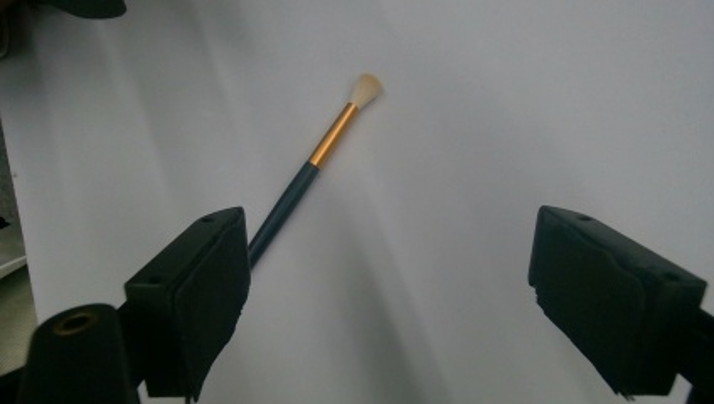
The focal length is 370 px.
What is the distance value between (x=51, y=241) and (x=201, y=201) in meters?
0.07

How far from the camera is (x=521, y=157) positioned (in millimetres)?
175

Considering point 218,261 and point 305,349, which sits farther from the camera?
point 305,349

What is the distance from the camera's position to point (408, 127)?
180 millimetres

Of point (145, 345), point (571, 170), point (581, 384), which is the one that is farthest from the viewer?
point (571, 170)

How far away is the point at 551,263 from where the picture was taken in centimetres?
8.7

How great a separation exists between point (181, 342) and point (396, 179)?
0.414 feet

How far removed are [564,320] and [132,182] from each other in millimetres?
185

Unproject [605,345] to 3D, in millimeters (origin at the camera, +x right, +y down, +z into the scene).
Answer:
(50, 29, 72)

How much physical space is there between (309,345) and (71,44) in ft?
0.65

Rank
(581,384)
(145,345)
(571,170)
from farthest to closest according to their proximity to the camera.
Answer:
(571,170) → (581,384) → (145,345)

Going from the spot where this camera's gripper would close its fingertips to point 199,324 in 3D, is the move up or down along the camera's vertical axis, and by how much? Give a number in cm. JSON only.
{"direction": "down", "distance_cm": 1.7}

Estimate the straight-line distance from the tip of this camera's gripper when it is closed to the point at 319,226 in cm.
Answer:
6.3

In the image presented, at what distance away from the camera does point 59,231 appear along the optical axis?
171 mm

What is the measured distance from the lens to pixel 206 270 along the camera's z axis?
0.07 metres

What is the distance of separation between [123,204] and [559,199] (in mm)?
206

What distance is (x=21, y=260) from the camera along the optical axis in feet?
0.60

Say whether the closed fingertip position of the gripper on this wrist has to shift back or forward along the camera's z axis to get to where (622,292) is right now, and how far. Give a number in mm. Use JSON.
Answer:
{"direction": "back", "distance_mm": 45}

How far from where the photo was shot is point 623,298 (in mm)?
67

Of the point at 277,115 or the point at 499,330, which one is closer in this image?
the point at 499,330

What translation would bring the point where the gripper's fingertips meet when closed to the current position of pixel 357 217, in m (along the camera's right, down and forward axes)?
(-0.008, 0.001, 0.058)

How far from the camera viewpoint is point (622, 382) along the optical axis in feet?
0.23

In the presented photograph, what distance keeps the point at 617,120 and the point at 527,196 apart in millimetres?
62

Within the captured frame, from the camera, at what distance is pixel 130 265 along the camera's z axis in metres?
0.17

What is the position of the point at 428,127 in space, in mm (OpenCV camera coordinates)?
(35, -37, 180)

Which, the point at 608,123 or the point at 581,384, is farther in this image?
the point at 608,123

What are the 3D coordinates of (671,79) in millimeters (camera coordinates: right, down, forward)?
(159, -62, 183)
